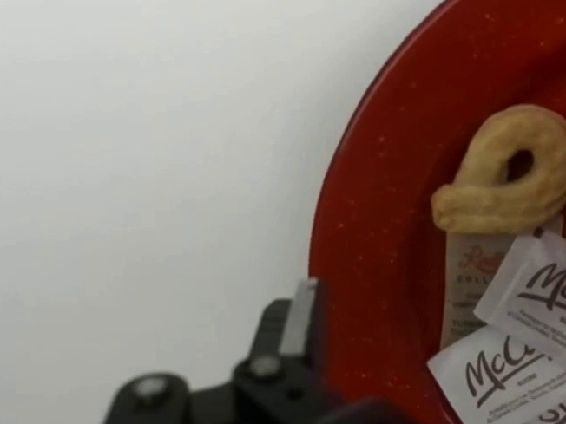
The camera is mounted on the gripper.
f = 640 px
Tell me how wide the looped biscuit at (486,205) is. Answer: around 38 millimeters
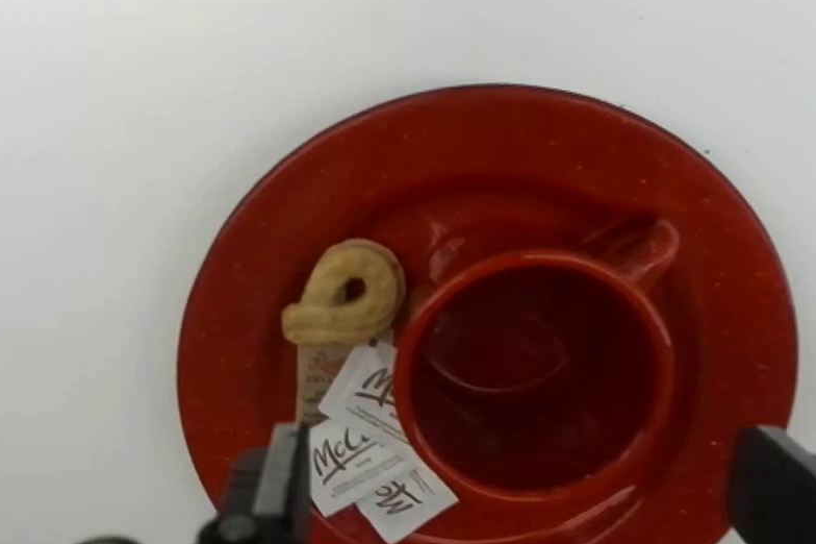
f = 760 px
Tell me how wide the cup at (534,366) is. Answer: around 89 millimeters
